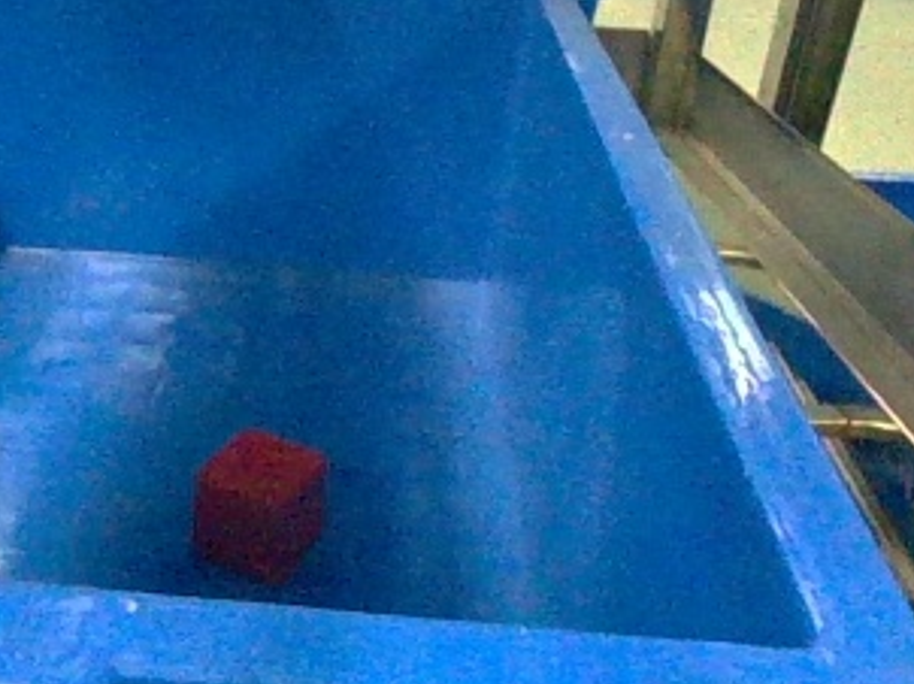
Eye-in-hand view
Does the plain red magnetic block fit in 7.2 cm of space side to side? yes
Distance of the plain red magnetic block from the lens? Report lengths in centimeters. around 41.7 cm
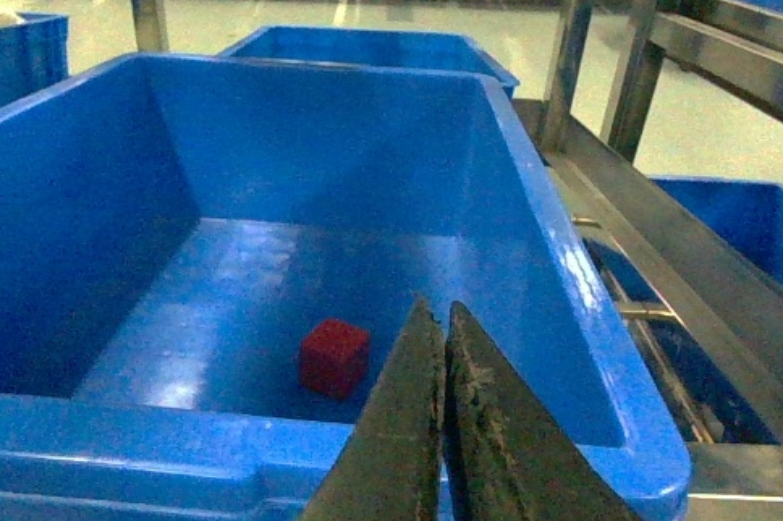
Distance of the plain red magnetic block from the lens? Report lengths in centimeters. around 42.5 cm
